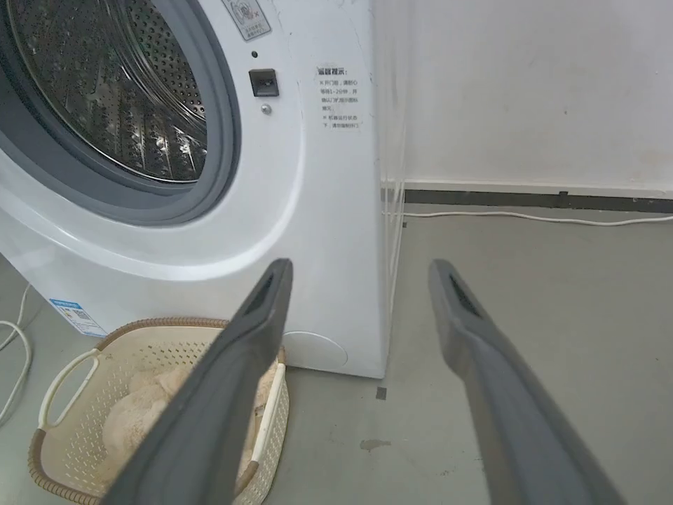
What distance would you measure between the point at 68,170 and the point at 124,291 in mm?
191

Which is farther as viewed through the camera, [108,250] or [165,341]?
[165,341]

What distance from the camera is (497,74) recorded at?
70.2cm

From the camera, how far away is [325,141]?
294 mm

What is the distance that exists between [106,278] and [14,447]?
1.190ft

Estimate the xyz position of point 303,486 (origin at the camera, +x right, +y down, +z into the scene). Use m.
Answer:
(-0.047, 0.334, 0.488)

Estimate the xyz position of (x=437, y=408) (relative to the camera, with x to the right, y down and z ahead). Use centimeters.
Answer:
(16.2, 25.1, 54.5)

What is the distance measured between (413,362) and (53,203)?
0.600 m

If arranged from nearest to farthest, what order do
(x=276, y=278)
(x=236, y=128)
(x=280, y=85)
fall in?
(x=276, y=278) < (x=280, y=85) < (x=236, y=128)

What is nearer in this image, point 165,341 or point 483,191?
point 165,341

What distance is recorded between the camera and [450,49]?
0.694 meters

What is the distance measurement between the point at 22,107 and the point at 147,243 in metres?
0.225

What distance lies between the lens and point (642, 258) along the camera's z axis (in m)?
0.711

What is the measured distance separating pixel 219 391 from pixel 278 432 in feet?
1.508

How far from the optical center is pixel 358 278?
400 mm

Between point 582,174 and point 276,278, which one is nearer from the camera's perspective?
point 276,278

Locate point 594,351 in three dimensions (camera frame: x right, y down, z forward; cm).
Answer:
(45.6, 17.5, 57.8)

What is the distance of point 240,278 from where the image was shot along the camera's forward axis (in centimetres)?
45.0

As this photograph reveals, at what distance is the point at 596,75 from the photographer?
25.77 inches

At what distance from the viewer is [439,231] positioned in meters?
0.855

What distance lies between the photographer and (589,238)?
0.774 metres

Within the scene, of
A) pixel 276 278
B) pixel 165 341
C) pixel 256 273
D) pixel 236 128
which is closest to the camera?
pixel 276 278

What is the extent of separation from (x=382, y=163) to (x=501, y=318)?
486 mm
